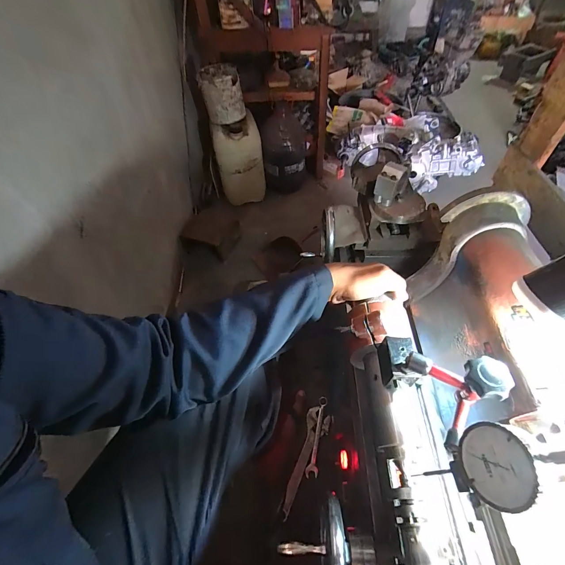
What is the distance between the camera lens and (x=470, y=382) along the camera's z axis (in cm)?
25.1

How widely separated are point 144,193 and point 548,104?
1590mm

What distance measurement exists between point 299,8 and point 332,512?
5.926ft

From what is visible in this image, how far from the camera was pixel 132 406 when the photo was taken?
12.06 inches

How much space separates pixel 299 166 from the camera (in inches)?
69.99

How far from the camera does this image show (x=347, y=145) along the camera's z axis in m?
1.86

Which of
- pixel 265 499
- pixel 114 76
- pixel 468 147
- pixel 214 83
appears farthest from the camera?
pixel 468 147

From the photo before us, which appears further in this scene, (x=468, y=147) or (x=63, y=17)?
(x=468, y=147)

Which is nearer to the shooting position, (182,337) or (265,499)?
(182,337)

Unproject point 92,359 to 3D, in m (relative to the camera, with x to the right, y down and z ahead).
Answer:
(-0.174, 0.072, 0.286)

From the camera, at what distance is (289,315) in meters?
0.37

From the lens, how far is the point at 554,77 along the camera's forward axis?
2.159ft

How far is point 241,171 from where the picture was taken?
1.65 metres

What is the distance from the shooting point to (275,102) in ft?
5.65

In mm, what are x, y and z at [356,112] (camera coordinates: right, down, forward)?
(485, -1096, 1964)

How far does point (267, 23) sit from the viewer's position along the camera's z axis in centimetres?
138.5

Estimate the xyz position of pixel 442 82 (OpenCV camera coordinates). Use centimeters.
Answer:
(103.8, -129.1, 194.2)

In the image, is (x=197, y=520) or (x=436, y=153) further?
(x=436, y=153)

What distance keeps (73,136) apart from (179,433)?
3.725 feet

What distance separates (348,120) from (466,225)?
6.225ft

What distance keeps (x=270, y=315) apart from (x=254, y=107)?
5.811 feet

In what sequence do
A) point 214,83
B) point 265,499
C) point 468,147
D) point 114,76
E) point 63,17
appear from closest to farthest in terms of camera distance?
point 265,499 → point 63,17 → point 114,76 → point 214,83 → point 468,147

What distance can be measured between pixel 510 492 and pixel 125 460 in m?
0.41
